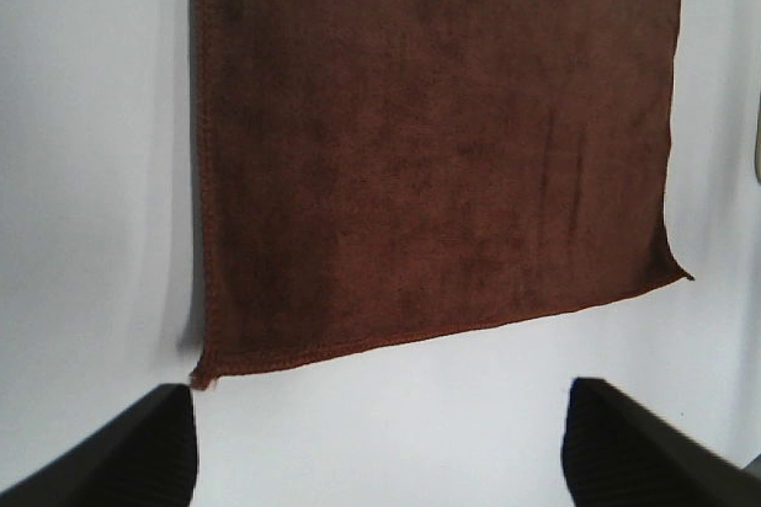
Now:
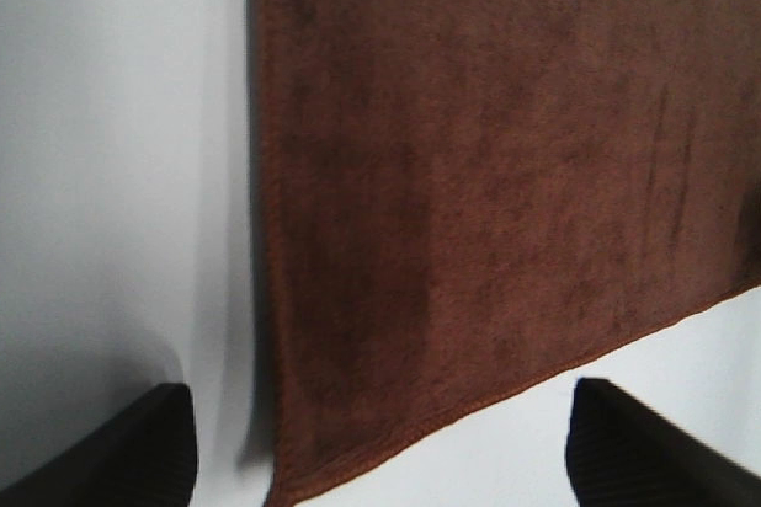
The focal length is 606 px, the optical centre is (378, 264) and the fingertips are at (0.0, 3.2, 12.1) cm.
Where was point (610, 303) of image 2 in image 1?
[509, 280]
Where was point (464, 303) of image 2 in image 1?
[371, 255]
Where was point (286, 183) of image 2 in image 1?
[217, 134]
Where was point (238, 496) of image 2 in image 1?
[177, 367]
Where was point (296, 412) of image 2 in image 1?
[225, 309]
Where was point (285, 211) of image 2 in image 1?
[216, 155]
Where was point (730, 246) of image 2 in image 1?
[631, 252]
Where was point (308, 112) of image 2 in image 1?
[236, 85]
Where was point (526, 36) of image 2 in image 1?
[419, 51]
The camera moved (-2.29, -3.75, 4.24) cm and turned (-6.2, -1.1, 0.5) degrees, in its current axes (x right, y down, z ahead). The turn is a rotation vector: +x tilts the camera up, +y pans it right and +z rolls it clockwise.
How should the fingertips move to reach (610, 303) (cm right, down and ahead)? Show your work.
In image 1: (509, 280)
Lens distortion: small
Corrected for the turn = (509, 280) rotated by (6.2, 1.1, -0.5) degrees = (522, 213)
Disparity in y = 213 − 303 = -90 px
Pixels from centre = 213 − 264 = -51 px
Depth = (focal length × move down − pixels from centre × move ahead) ÷ disparity = (606 × (-3.75) − (-51) × 4.24) ÷ (-90) = (-2272.5 − (-216.24)) ÷ (-90) = -2056.26 ÷ (-90) = 22.8 cm
Right of the camera = (x − centre x) × depth ÷ focal length = (610 − 378) × 22.8 ÷ 606 = 8.7 cm
Down from the camera = (y − centre y) × depth ÷ focal length = (303 − 264) × 22.8 ÷ 606 = 1.5 cm
Offset = (right, down, depth) − fingertips = (8.7, 1.5, 22.8) − (0.0, 3.2, 12.1) = (8.7, -1.7, 10.7) cm
Between the fingers? no
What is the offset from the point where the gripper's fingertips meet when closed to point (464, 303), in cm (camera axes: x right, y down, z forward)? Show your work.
In image 1: (371, 255)
Lens distortion: small
Corrected for the turn = (371, 255) rotated by (6.2, 1.1, -0.5) degrees = (382, 189)
Disparity in y = 189 − 303 = -114 px
Pixels from centre = 189 − 264 = -75 px
Depth = (focal length × move down − pixels from centre × move ahead) ÷ disparity = (606 × (-3.75) − (-75) × 4.24) ÷ (-114) = (-2272.5 − (-318)) ÷ (-114) = -1954.5 ÷ (-114) = 17.1 cm
Right of the camera = (x − centre x) × depth ÷ focal length = (464 − 378) × 17.1 ÷ 606 = 2.4 cm
Down from the camera = (y − centre y) × depth ÷ focal length = (303 − 264) × 17.1 ÷ 606 = 1.1 cm
Offset = (right, down, depth) − fingertips = (2.4, 1.1, 17.1) − (0.0, 3.2, 12.1) = (2.4, -2.1, 5.0) cm
Between the fingers? no
